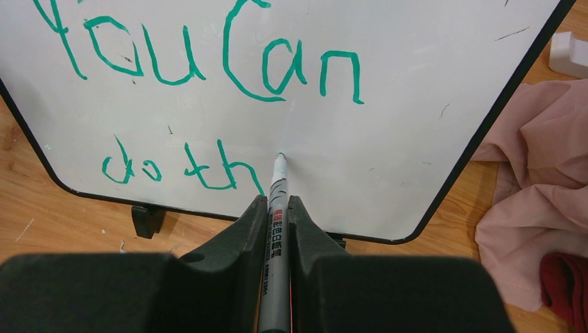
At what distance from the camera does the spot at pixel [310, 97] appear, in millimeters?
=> approximately 166 mm
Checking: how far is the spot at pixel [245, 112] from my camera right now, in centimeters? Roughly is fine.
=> approximately 18 cm
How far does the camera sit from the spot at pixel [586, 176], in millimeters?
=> approximately 199 mm
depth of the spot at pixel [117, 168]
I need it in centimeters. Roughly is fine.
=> approximately 22 cm
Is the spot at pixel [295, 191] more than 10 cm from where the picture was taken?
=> yes
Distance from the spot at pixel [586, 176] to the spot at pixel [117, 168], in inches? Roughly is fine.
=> approximately 13 in
